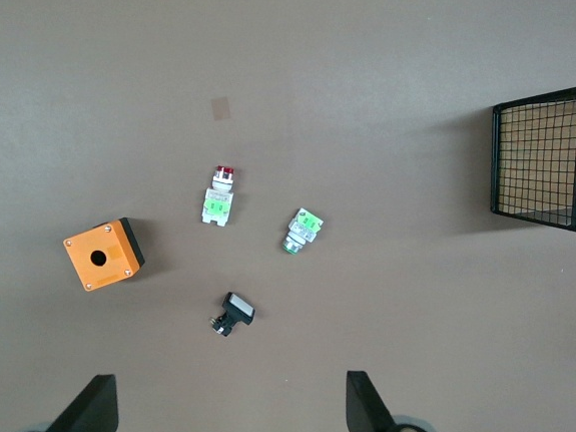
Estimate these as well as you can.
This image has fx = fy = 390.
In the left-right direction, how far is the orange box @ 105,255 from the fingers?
Left by 19.5 centimeters

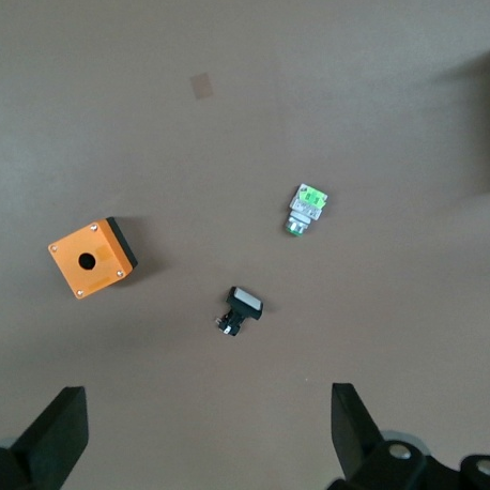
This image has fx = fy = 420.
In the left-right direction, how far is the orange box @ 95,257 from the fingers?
Left by 16.4 centimeters

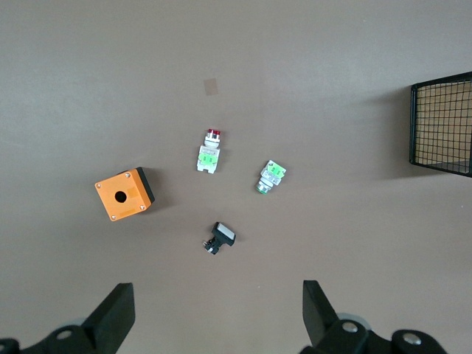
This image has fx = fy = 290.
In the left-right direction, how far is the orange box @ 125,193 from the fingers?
Left by 19.5 centimeters

